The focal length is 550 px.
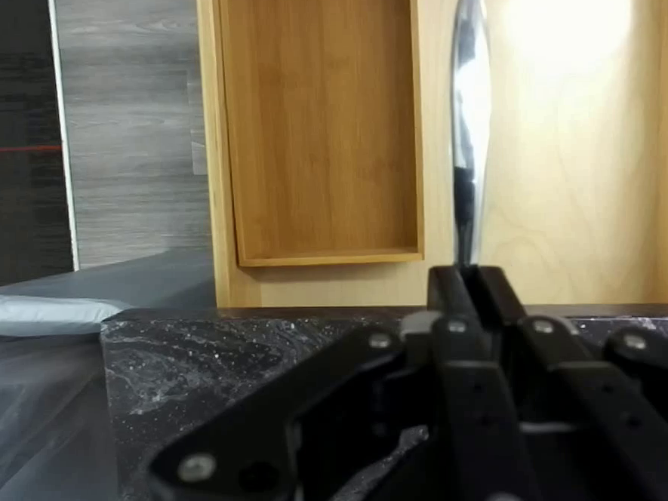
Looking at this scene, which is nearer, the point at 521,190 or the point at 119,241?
the point at 521,190

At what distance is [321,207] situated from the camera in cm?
49.9

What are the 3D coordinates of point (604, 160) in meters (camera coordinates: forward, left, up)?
(0.466, -0.235, 0.078)

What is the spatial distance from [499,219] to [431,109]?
11.4 centimetres

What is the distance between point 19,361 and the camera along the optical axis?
34.00 inches

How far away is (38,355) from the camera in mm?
900

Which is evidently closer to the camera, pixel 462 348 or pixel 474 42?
pixel 462 348

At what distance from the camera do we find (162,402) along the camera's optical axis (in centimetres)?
38.8

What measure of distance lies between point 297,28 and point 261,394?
0.439 m

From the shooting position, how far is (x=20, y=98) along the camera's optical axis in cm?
131.8

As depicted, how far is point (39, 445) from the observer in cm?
83.1

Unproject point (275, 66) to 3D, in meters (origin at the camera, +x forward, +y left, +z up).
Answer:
(0.490, 0.050, 0.162)

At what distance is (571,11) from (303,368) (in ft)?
1.513

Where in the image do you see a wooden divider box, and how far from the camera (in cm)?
(328, 127), 48.9 cm

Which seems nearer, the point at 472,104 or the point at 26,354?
the point at 472,104

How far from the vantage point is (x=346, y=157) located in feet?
1.608

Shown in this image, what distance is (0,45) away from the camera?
130.8 centimetres

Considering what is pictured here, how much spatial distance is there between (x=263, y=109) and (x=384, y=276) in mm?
184
